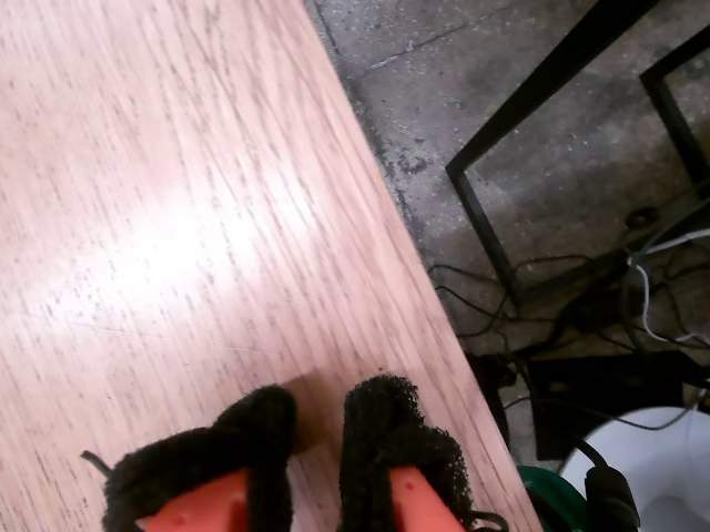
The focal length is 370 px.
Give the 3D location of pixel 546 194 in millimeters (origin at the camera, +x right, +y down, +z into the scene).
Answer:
(354, -113, 601)

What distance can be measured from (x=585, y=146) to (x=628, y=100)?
0.11m

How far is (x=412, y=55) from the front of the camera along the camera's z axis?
605 millimetres

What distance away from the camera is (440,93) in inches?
23.84

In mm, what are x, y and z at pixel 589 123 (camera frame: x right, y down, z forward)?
(423, -226, 599)

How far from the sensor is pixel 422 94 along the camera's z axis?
60.6 centimetres

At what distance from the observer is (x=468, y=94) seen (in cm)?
60.5

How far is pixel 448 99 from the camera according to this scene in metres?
0.61

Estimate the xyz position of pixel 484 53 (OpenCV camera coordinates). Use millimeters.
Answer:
(256, -338, 603)

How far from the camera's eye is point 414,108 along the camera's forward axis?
607 mm

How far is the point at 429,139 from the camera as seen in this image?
0.61 metres

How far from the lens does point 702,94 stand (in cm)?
59.3

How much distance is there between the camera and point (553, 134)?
23.52 inches
